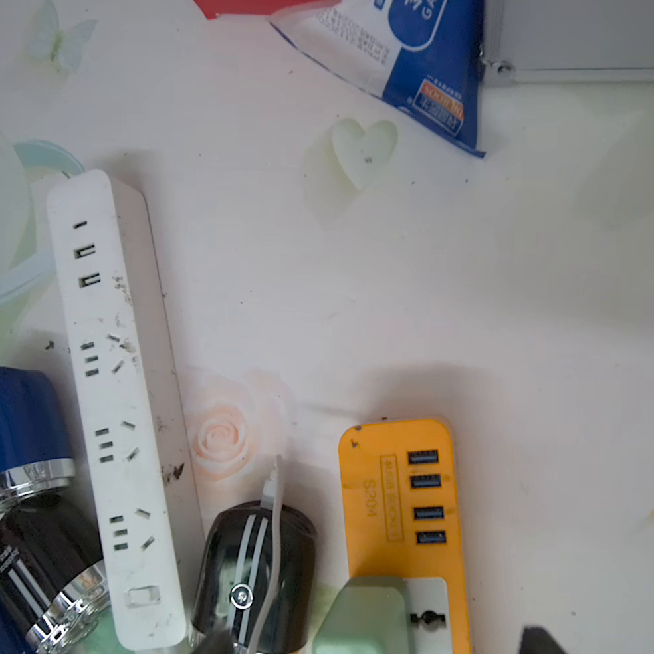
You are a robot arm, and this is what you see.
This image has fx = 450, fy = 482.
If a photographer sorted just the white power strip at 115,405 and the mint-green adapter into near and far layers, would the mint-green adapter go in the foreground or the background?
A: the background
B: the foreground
B
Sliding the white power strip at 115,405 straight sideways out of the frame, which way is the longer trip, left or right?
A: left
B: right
B
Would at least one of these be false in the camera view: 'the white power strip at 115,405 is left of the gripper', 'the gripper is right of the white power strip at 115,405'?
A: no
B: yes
A
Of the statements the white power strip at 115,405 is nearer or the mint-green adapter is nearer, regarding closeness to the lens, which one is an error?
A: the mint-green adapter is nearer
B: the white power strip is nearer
B
